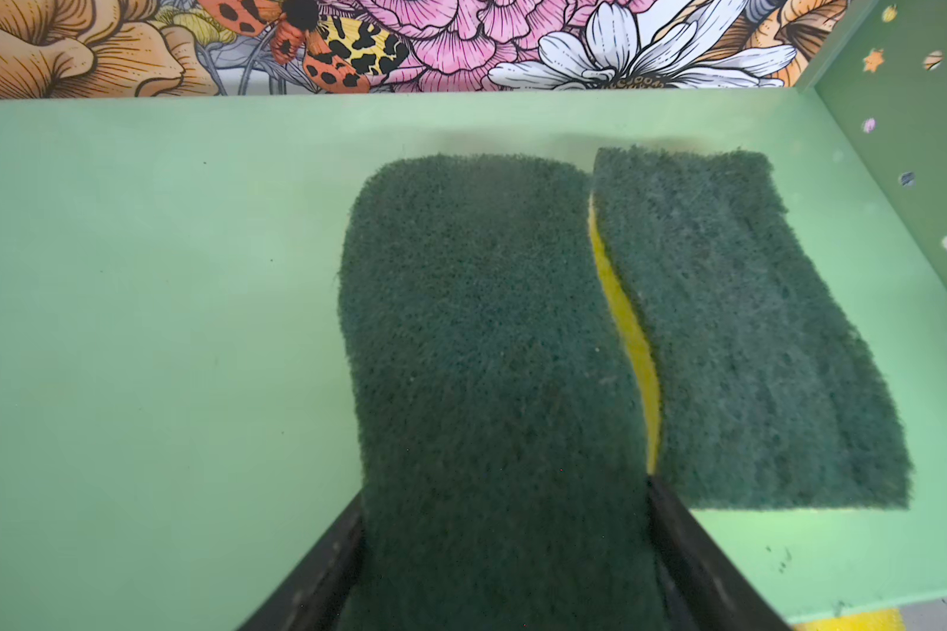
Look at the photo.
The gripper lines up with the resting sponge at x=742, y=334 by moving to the right.
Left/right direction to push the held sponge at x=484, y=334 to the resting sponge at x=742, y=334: right.
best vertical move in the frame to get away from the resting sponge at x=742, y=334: down
